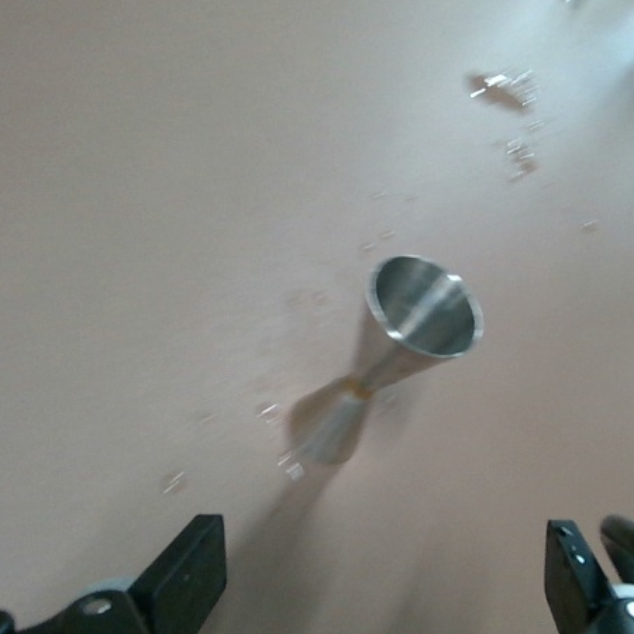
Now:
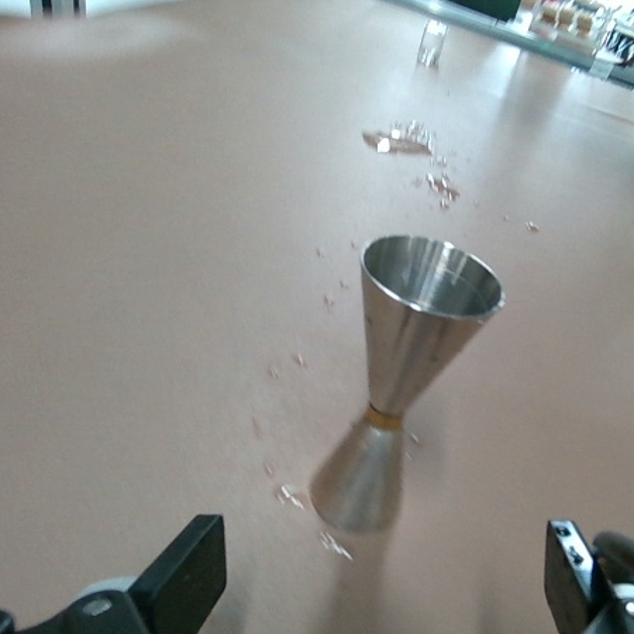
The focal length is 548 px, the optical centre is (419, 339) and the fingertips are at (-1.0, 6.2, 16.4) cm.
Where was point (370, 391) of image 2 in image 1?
[354, 365]
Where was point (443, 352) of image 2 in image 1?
[411, 368]
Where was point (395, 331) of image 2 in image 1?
[376, 341]
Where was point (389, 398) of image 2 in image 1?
[364, 378]
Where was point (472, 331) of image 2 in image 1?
[439, 362]
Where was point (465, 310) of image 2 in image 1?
[438, 347]
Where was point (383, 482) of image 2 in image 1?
[345, 431]
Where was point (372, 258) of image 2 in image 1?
[383, 276]
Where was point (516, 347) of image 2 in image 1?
[516, 344]
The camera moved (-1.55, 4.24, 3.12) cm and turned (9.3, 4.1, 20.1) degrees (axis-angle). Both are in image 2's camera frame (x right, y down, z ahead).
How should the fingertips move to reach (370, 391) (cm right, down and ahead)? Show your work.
Same point in image 1: (354, 365)
Lens distortion: small
Without the rotation = (354, 365) rotated by (-9.3, -4.1, -20.1) degrees = (342, 483)
Parallax in y = 483 - 391 = 92 px
Pixels from centre = 483 - 339 = 144 px
Depth = (focal length × move down - pixels from centre × move ahead) / parallax = (548 × 4.24 - 144 × 3.12) / 92 = (2323.52 - 449.28) / 92 = 1874.24 / 92 = 20.4 cm
Right of the camera = (x - centre x) × depth / focal length = (370 - 419) × 20.4 / 548 = -1.8 cm
Down from the camera = (y - centre y) × depth / focal length = (391 - 339) × 20.4 / 548 = 1.9 cm
Offset = (right, down, depth) - fingertips = (-1.8, 1.9, 20.4) - (-1.0, 6.2, 16.4) = (-0.8, -4.3, 4.0) cm
Between the fingers? no
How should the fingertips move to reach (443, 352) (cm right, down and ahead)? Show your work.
Same point in image 1: (411, 368)
Lens distortion: small
Without the rotation = (411, 368) rotated by (-9.3, -4.1, -20.1) degrees = (398, 465)
Parallax in y = 465 - 352 = 113 px
Pixels from centre = 465 - 339 = 126 px
Depth = (focal length × move down - pixels from centre × move ahead) / parallax = (548 × 4.24 - 126 × 3.12) / 113 = (2323.52 - 393.12) / 113 = 1930.4 / 113 = 17.1 cm
Right of the camera = (x - centre x) × depth / focal length = (443 - 419) × 17.1 / 548 = 0.7 cm
Down from the camera = (y - centre y) × depth / focal length = (352 - 339) × 17.1 / 548 = 0.4 cm
Offset = (right, down, depth) - fingertips = (0.7, 0.4, 17.1) - (-1.0, 6.2, 16.4) = (1.7, -5.8, 0.7) cm
Between the fingers? no
